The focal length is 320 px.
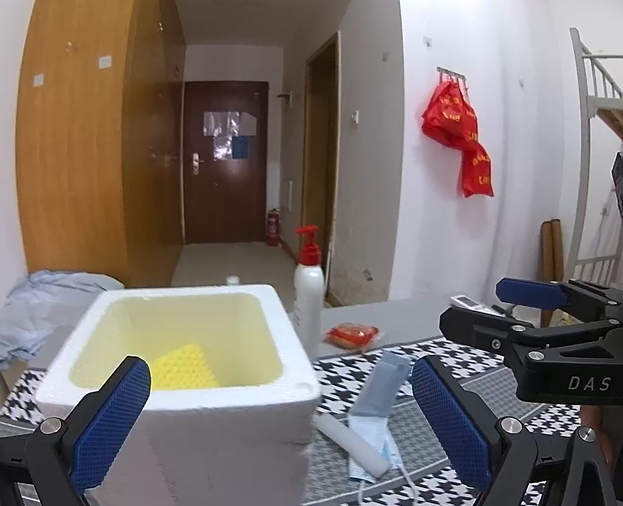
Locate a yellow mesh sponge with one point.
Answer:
[180, 368]

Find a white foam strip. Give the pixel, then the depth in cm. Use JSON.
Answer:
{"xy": [353, 443], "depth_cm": 28.9}

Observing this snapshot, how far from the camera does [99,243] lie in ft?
3.968

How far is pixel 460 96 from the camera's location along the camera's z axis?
1.319m

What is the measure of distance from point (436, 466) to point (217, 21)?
3671 mm

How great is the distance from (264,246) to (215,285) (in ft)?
4.175

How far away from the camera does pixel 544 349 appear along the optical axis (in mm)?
99

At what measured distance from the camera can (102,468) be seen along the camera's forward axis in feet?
0.190

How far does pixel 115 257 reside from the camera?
125.1 centimetres

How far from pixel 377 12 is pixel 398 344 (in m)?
1.778

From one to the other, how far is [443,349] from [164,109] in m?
2.582

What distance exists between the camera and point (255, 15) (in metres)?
2.458

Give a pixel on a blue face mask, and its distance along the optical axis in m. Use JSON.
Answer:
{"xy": [373, 422], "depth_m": 0.327}

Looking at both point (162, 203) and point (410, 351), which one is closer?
point (410, 351)

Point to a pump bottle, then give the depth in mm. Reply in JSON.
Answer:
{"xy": [309, 288], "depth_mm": 423}

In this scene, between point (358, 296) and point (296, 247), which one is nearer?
point (358, 296)

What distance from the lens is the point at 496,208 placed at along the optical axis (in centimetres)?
169.1

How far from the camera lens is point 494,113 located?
1.511 metres

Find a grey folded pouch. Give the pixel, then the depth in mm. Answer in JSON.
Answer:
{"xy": [386, 378], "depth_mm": 325}

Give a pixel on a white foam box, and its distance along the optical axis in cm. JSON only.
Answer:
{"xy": [196, 401], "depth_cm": 15.0}

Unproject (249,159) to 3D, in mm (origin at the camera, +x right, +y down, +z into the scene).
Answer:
(-744, -1163, 3739)

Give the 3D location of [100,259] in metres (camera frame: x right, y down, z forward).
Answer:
(-0.971, 0.022, 1.228)

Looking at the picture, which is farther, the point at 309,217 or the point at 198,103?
the point at 198,103
